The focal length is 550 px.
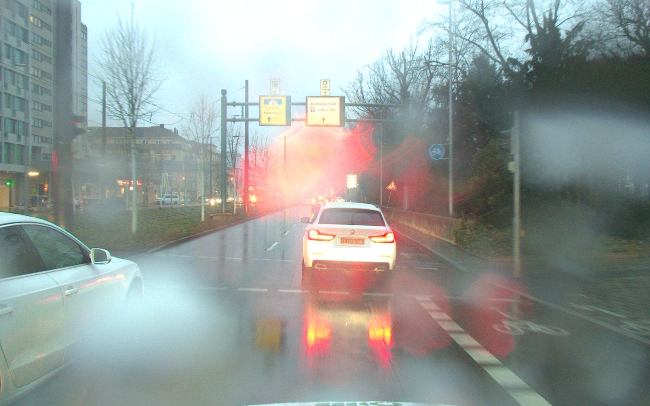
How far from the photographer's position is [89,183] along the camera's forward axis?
79737 millimetres

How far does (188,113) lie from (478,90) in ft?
55.4

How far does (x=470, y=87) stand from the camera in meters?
23.0

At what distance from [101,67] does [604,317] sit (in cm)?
1557

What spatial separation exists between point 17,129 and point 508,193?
13.7 meters

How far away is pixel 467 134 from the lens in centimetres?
2300

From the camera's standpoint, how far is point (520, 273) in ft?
38.4

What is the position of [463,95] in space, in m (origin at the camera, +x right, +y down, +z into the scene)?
(5.35, -3.98, 21.98)

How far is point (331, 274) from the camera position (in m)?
9.72

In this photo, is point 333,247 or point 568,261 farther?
point 568,261

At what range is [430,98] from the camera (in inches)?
859

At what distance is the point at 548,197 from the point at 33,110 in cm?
1439

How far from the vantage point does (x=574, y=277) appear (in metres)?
11.6

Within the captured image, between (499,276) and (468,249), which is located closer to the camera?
(499,276)

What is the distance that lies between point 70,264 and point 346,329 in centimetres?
595

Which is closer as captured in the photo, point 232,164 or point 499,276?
point 499,276

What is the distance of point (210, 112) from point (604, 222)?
22446 mm

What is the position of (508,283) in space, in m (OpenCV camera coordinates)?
(3.73, 1.66, 11.45)

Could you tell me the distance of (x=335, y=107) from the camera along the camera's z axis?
1283 inches

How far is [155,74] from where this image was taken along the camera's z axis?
18.4m

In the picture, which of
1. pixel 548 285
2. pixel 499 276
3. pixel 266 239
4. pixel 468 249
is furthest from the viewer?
pixel 468 249

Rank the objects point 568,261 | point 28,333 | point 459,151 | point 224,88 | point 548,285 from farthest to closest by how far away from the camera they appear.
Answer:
point 224,88 > point 459,151 > point 568,261 > point 548,285 > point 28,333

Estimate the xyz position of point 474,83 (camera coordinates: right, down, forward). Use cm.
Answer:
(604, -466, 2288)
